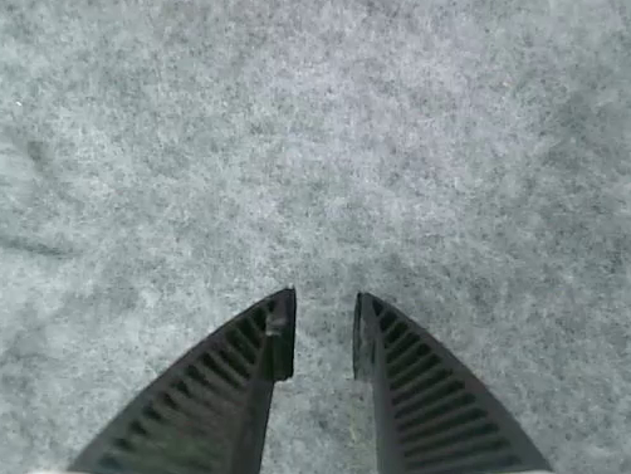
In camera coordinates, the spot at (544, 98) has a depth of 15.5 cm.
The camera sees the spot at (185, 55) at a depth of 16.2 cm.
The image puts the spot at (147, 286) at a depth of 15.1 cm.
